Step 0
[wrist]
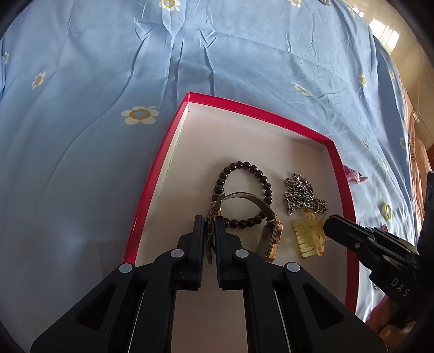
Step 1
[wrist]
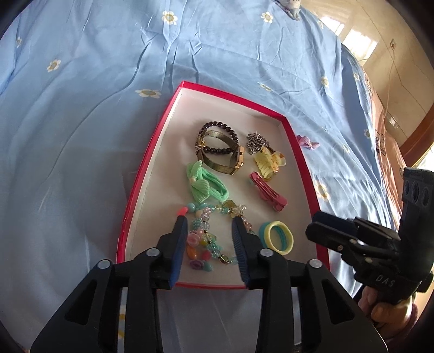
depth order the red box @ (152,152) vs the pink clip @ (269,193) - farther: The pink clip
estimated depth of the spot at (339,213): 0.228 m
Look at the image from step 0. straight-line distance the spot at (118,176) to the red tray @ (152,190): 0.038 m
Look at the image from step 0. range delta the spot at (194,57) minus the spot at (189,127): 0.073 m
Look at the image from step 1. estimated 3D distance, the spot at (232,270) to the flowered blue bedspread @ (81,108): 0.283 m
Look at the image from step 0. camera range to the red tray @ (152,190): 0.117 m
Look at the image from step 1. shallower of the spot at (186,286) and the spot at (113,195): The spot at (186,286)
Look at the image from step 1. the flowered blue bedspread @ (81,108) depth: 0.177 m
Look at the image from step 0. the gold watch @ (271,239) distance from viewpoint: 0.111 m
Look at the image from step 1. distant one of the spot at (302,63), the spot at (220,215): The spot at (302,63)
